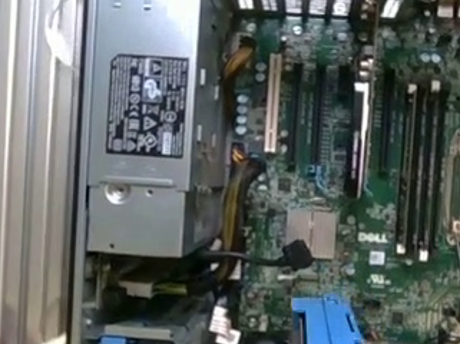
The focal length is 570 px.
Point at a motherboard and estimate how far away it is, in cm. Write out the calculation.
Position in the image: (424, 144)
Opposite edges: (407, 341), (416, 19)
Span in pixels = √((416 - 407)² + (341 - 19)²) = 322 px
Physical span ≈ 29.2 cm
Distance = focal length × physical span / span in pixels = 570 × 29.2 / 322 = 51.7 cm
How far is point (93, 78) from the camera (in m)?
0.363
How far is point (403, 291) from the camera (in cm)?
51.5
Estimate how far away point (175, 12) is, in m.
0.361
